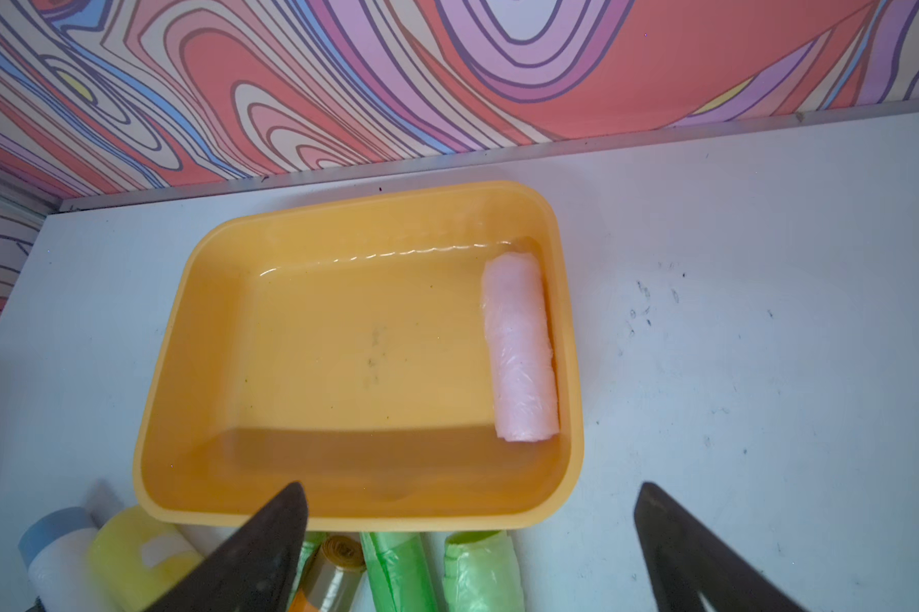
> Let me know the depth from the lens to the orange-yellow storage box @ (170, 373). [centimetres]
Roughly 31 cm.
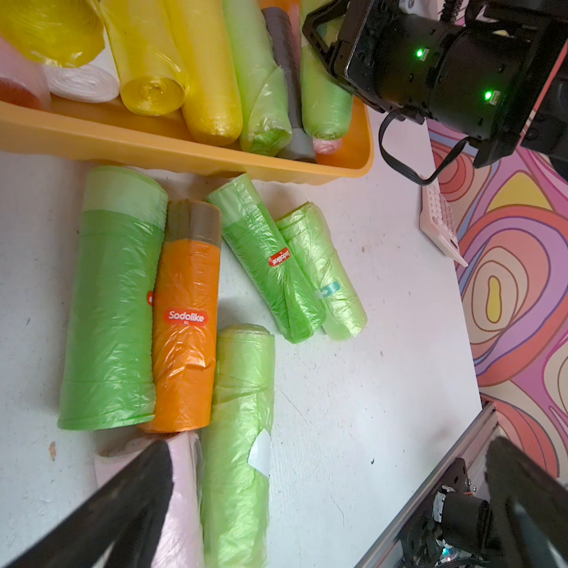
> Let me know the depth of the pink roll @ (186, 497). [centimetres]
Roughly 19 cm.
